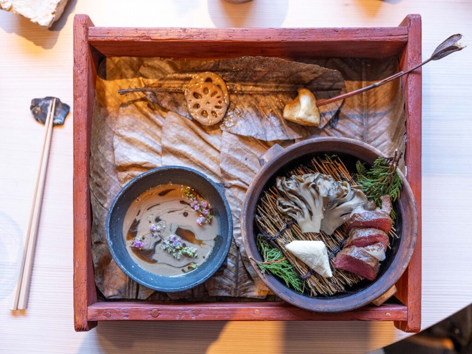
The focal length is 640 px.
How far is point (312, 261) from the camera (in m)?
0.647
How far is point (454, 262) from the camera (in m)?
0.714
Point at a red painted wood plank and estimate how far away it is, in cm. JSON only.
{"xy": [414, 168], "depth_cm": 66.3}
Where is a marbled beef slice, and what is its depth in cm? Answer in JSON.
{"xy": [370, 221], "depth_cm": 64.0}
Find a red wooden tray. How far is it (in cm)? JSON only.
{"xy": [236, 47], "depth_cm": 69.0}
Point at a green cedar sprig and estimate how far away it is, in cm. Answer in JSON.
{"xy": [380, 179], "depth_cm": 65.1}
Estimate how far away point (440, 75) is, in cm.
73.3
